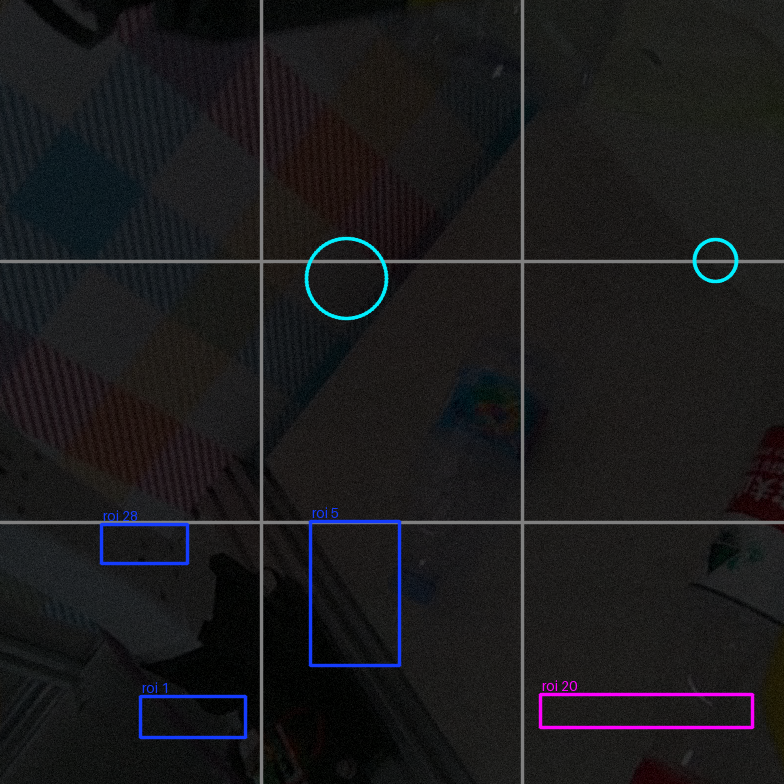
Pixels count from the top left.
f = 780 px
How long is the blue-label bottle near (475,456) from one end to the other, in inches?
Roughly 7.7 in.
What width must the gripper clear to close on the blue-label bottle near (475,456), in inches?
2.7 in wide.
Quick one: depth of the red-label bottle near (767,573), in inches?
Maybe 13.7 in.
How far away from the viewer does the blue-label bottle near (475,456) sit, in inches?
Close to 20.8 in.
